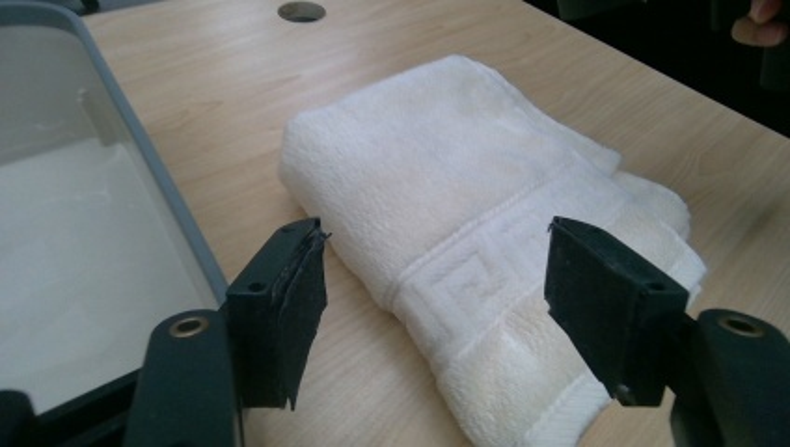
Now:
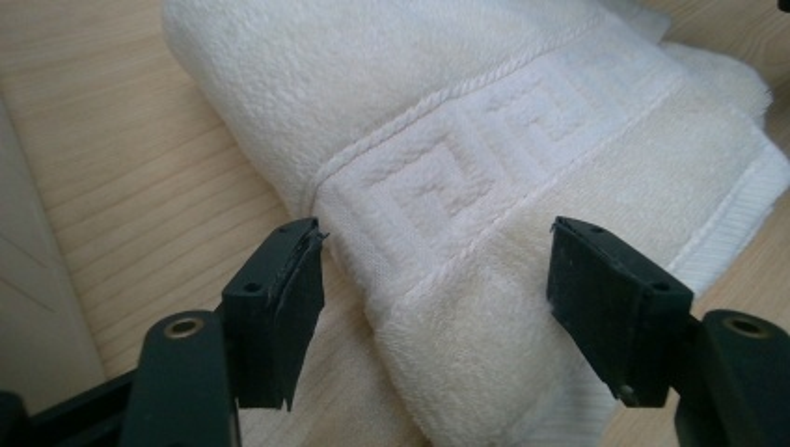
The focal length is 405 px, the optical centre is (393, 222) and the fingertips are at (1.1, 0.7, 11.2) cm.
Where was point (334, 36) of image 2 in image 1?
[405, 187]
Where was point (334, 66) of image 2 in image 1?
[407, 207]
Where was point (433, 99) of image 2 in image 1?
[468, 226]
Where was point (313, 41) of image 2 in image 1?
[393, 191]
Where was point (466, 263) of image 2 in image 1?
[493, 332]
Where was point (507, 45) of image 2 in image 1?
[512, 184]
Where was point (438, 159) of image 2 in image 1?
[473, 266]
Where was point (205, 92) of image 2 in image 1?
[311, 212]
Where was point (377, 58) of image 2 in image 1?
[432, 201]
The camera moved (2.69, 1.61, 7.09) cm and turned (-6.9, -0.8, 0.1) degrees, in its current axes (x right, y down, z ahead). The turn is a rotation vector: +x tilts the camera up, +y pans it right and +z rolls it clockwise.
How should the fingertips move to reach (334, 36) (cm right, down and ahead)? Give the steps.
Match in image 1: (405, 187)
Lens distortion: small
With the camera's turn undone = (405, 187) rotated by (6.9, 0.8, -0.1) degrees = (411, 137)
Parallax in y = 137 - 36 = 101 px
Pixels from centre = 137 - 222 = -85 px
Depth = (focal length * move down - pixels from centre * move ahead) / parallax = (405 * 1.61 - (-85) * 7.09) / 101 = (652.05 - (-602.65)) / 101 = 1254.7 / 101 = 12.4 cm
Right of the camera = (x - centre x) * depth / focal length = (334 - 393) * 12.4 / 405 = -1.8 cm
Down from the camera = (y - centre y) * depth / focal length = (36 - 222) * 12.4 / 405 = -5.7 cm
Offset = (right, down, depth) - fingertips = (-1.8, -5.7, 12.4) - (1.1, 0.7, 11.2) = (-2.9, -6.4, 1.2) cm
Between the fingers? no
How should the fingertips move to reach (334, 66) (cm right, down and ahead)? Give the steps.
Match in image 1: (407, 207)
Lens distortion: small
With the camera's turn undone = (407, 207) rotated by (6.9, 0.8, -0.1) degrees = (413, 158)
Parallax in y = 158 - 66 = 92 px
Pixels from centre = 158 - 222 = -64 px
Depth = (focal length * move down - pixels from centre * move ahead) / parallax = (405 * 1.61 - (-64) * 7.09) / 92 = (652.05 - (-453.76)) / 92 = 1105.81 / 92 = 12.0 cm
Right of the camera = (x - centre x) * depth / focal length = (334 - 393) * 12.0 / 405 = -1.7 cm
Down from the camera = (y - centre y) * depth / focal length = (66 - 222) * 12.0 / 405 = -4.6 cm
Offset = (right, down, depth) - fingertips = (-1.7, -4.6, 12.0) - (1.1, 0.7, 11.2) = (-2.8, -5.3, 0.8) cm
Between the fingers? no
